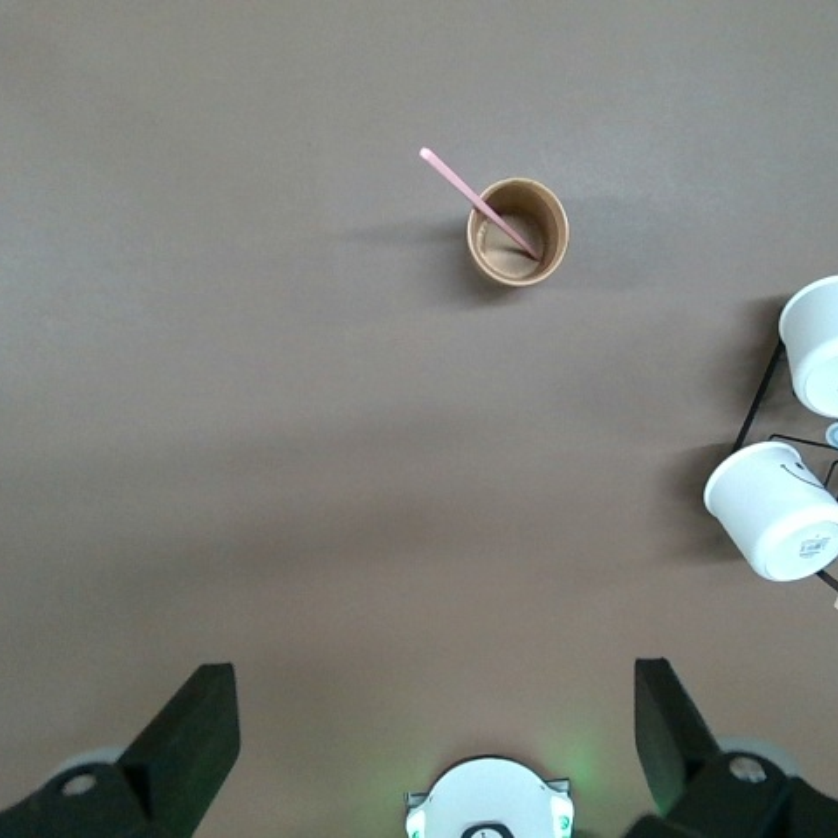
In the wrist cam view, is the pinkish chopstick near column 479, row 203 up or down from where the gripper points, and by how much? up 188 mm
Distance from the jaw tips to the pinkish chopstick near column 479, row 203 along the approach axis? 393 mm
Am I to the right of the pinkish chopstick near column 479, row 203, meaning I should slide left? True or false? false
